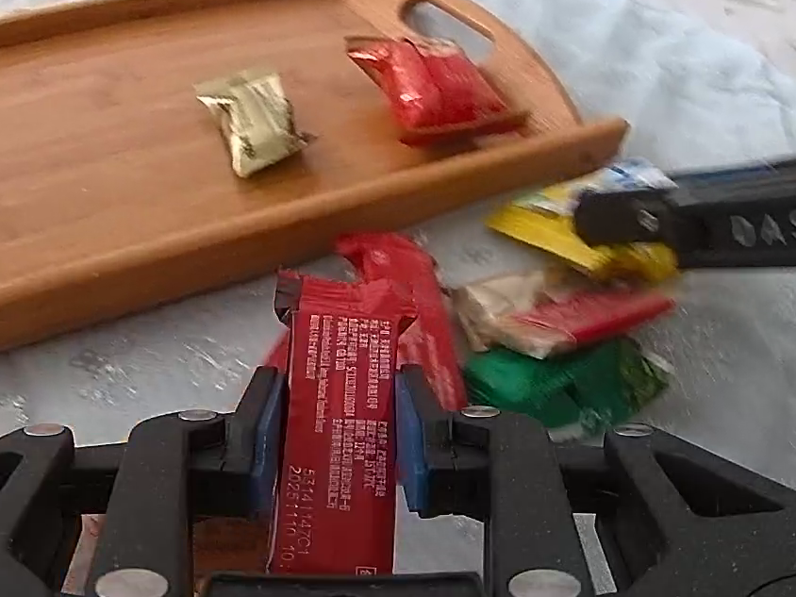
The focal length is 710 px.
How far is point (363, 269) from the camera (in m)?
0.245
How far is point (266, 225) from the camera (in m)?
0.249
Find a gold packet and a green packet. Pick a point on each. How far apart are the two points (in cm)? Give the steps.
Gold packet: pixel (250, 109), depth ≈ 32.3 cm
Green packet: pixel (601, 386), depth ≈ 20.9 cm
Difference across the image ≈ 16.2 cm
Depth difference = 32.3 − 20.9 = 11.4 cm
Straight-line distance = √(difference across the image² + depth difference²) = √(16.2² + 11.4²) = 19.8 cm
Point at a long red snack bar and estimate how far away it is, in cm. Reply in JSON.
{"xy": [381, 258], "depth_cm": 24.3}
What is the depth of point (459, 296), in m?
0.232
